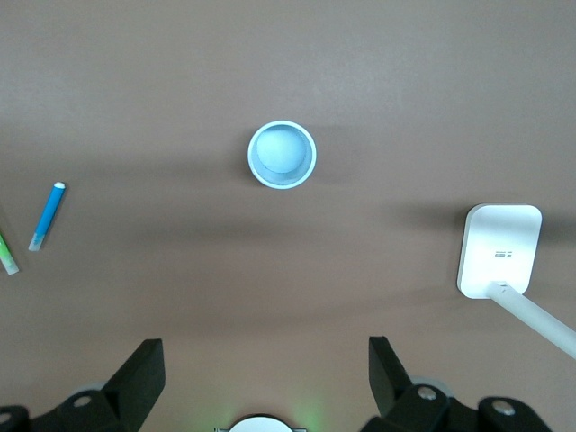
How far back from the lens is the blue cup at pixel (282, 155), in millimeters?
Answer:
548
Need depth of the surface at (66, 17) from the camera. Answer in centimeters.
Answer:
50.1
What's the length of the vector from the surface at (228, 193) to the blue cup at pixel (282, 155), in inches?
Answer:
4.3
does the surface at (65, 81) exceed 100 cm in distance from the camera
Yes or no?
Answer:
No
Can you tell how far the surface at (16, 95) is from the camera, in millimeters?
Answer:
530
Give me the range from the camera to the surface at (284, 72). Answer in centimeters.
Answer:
52.1
